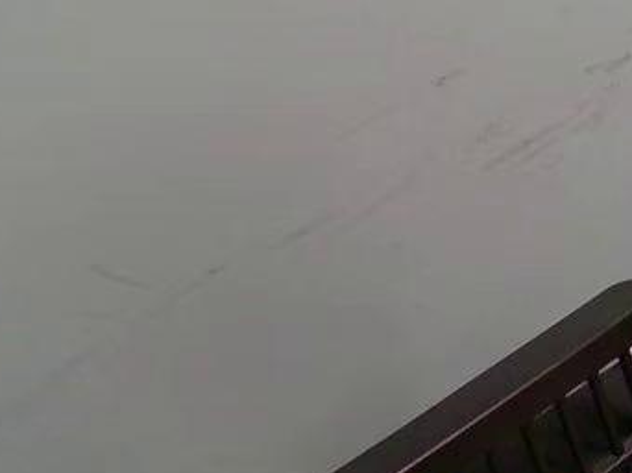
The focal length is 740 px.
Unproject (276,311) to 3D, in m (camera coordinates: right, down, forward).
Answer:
(-0.025, 0.048, 0.468)

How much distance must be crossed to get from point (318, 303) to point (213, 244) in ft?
0.266

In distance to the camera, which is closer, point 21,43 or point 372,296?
point 21,43

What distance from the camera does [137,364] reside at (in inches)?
17.79

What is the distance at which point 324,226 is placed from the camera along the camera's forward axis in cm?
46.0

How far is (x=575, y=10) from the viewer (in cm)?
47.9

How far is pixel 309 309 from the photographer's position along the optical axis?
1.557ft

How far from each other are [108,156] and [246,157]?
0.078m

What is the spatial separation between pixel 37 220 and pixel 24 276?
0.034 metres

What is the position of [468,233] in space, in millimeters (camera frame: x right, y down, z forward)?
(104, -2, 500)

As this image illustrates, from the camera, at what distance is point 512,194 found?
503 mm

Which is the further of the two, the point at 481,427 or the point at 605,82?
the point at 605,82

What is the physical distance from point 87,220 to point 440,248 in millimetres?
228

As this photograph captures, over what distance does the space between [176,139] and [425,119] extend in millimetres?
156

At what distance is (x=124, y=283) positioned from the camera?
17.06 inches

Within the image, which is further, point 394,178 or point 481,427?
point 394,178

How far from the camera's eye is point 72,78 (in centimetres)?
38.7

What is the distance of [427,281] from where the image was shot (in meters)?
0.500

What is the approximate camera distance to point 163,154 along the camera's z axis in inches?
16.37

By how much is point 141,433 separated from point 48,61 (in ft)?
0.762

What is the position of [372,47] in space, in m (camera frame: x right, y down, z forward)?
(0.033, -0.112, 0.435)
